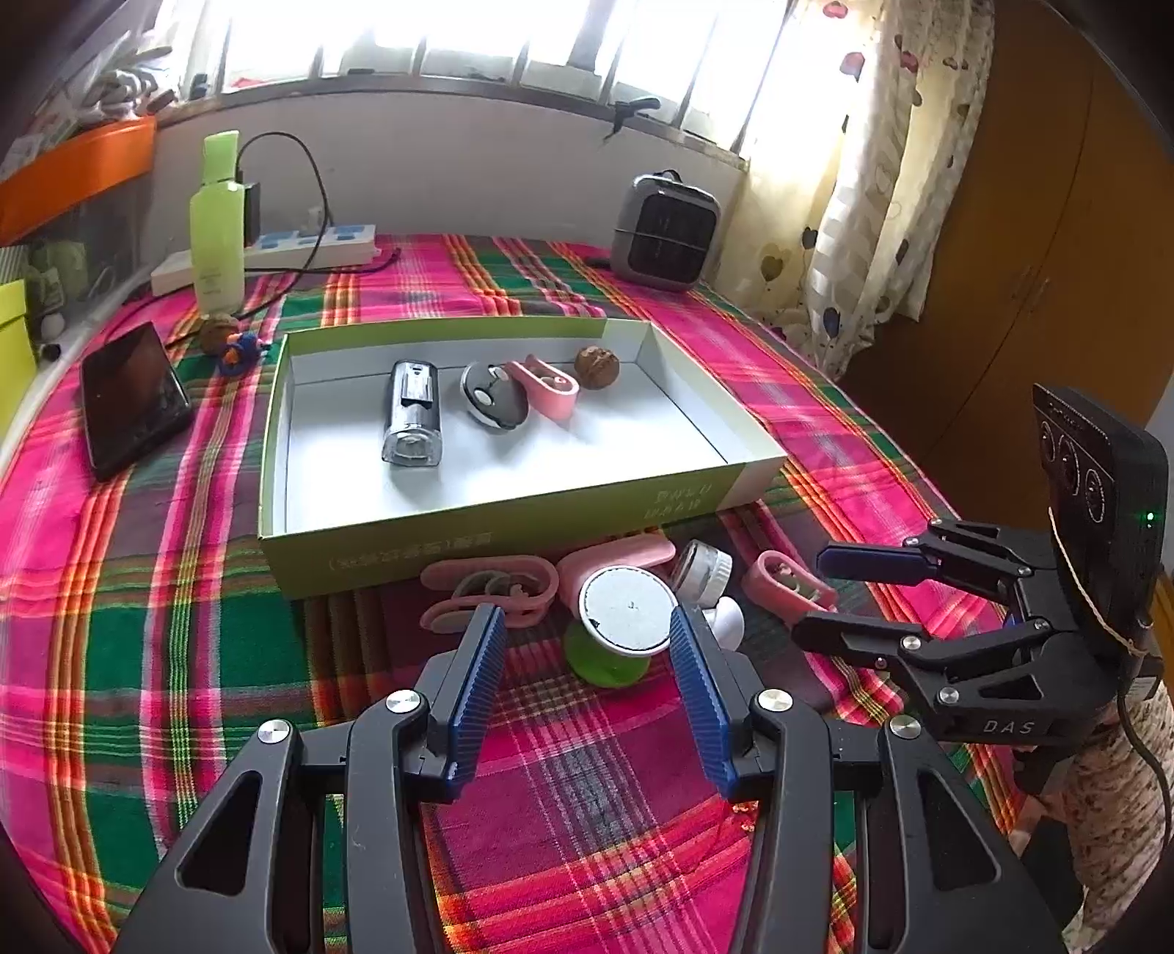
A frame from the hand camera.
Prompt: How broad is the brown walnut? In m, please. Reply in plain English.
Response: roughly 0.028 m

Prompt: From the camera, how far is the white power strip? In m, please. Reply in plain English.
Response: Somewhere near 0.322 m.

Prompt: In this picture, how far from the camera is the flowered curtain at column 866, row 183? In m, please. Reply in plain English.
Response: 0.444 m, roughly.

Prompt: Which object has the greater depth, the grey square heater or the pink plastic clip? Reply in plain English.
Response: I'd go with the grey square heater.

